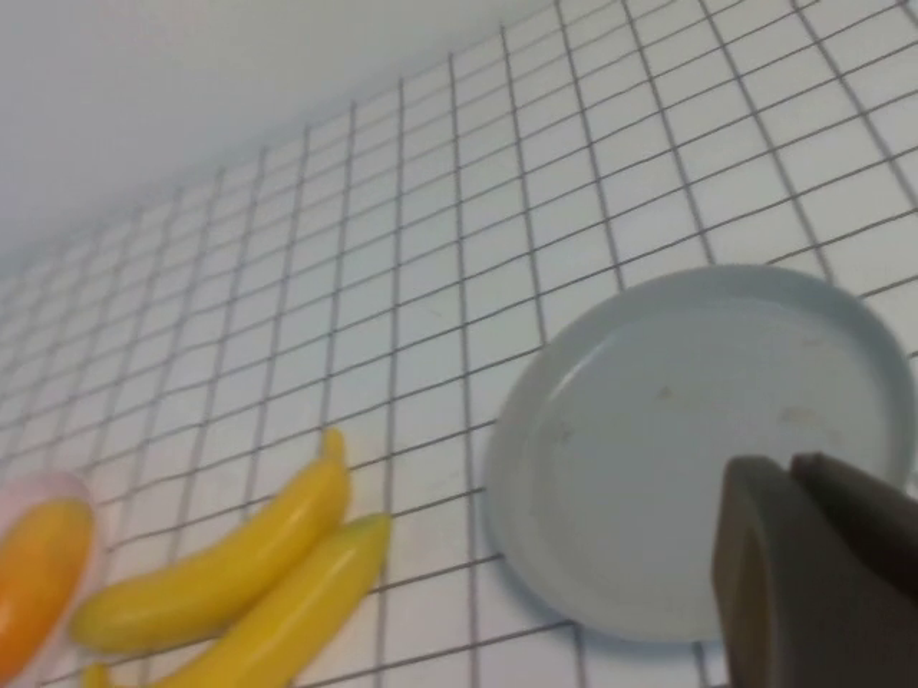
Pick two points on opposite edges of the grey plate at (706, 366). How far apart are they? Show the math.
Actual size ≈ 19.9 cm
Edge pixels: (522, 580), (859, 303)
Size in the image = √((859 − 522)² + (580 − 303)²) = 436 px
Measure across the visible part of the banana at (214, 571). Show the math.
Actual size ≈ 17.1 cm
Edge pixels: (102, 650), (349, 477)
Size in the image = √((349 − 102)² + (650 − 477)²) = 302 px
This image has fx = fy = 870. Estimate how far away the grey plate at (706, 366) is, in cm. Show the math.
Distance = focal length × actual size / size in the image = 870 × 19.9 / 436 = 39.7 cm
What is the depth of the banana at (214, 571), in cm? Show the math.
Distance = focal length × actual size / size in the image = 870 × 17.1 / 302 = 49.3 cm
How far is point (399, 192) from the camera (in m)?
0.72
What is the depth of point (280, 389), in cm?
63.0
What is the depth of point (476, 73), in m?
0.78
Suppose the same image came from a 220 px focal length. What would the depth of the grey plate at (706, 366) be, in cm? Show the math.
Distance = focal length × actual size / size in the image = 220 × 19.9 / 436 = 10.0 cm
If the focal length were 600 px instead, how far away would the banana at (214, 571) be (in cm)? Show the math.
Distance = focal length × actual size / size in the image = 600 × 17.1 / 302 = 34.0 cm
